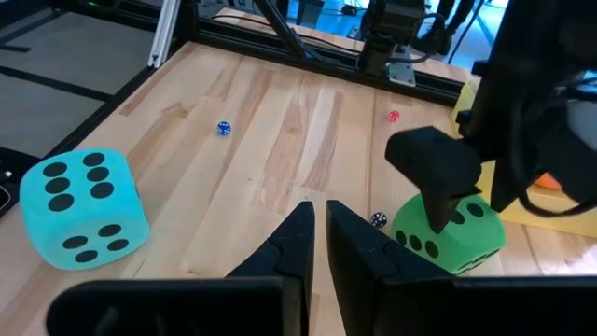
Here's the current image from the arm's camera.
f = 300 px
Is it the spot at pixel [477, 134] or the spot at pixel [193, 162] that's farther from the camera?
The spot at pixel [193, 162].

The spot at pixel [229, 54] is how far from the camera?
0.579 m.

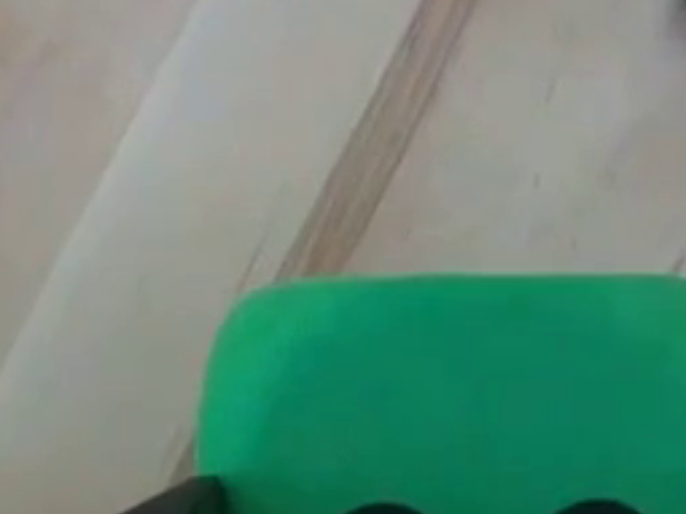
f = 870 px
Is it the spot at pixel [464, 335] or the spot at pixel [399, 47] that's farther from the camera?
The spot at pixel [399, 47].

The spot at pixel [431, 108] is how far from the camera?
0.193 m.

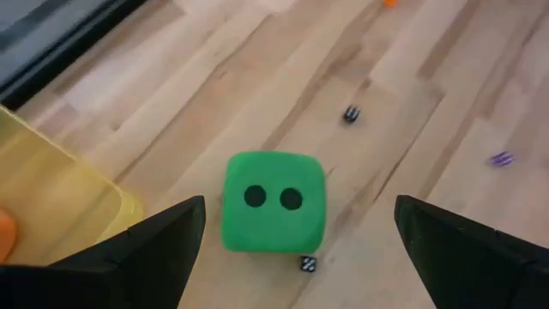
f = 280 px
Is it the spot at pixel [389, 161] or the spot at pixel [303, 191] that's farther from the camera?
The spot at pixel [389, 161].

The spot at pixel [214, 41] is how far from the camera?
0.333 m.

